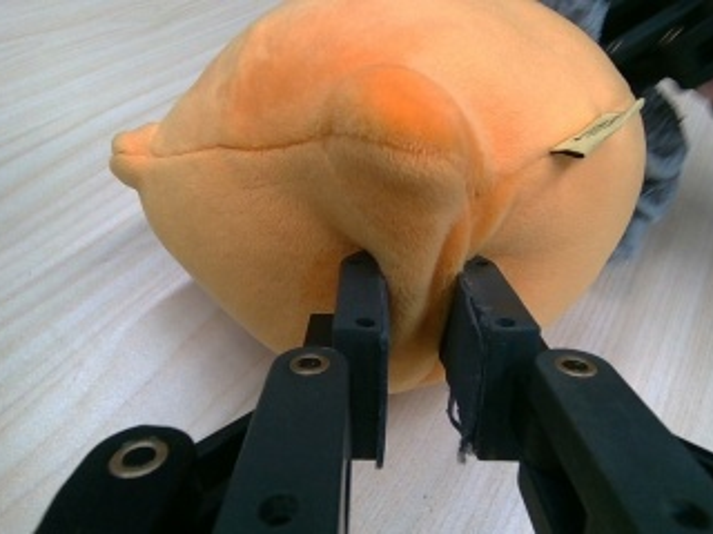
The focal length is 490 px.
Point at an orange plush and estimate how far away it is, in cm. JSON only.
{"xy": [364, 130], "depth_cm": 8.3}
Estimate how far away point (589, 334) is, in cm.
18.9
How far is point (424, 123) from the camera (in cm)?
8.2
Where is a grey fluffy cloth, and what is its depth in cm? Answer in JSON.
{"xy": [658, 192], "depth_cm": 19.2}
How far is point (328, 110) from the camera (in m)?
0.088
